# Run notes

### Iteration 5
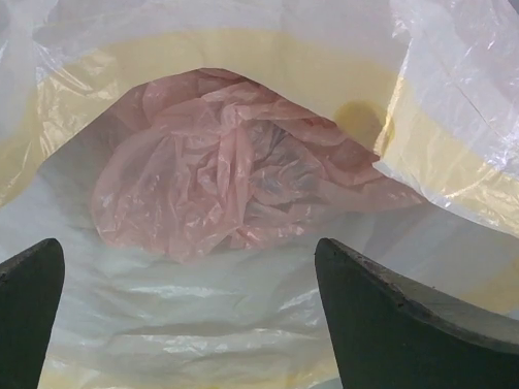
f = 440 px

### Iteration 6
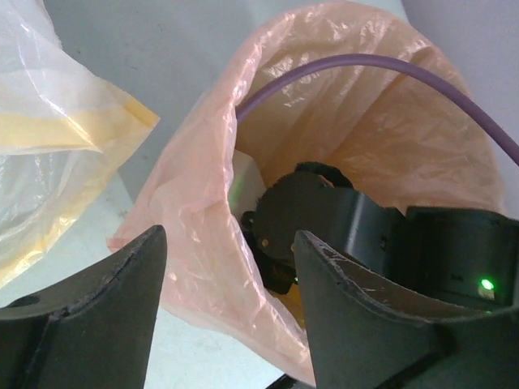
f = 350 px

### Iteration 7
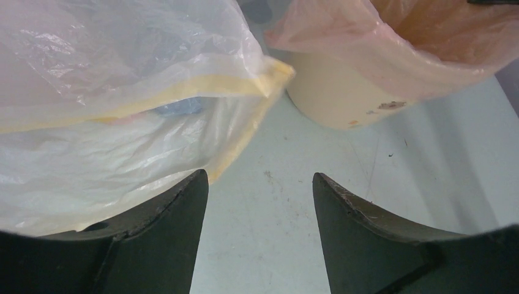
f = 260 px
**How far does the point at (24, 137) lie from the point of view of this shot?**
347mm

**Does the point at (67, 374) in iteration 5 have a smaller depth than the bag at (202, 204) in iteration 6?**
no

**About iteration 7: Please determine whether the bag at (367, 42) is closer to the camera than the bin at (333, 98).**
yes

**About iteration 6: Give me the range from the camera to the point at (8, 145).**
200mm

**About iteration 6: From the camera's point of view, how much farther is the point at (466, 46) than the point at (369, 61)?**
415mm

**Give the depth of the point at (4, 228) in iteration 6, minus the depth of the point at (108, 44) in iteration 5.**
146mm

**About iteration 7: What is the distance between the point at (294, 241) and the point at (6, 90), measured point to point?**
372mm

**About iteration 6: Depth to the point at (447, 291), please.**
202mm

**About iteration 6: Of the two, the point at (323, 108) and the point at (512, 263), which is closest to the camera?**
the point at (512, 263)

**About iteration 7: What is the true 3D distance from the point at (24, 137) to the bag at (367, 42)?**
437mm

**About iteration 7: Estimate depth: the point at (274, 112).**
464mm

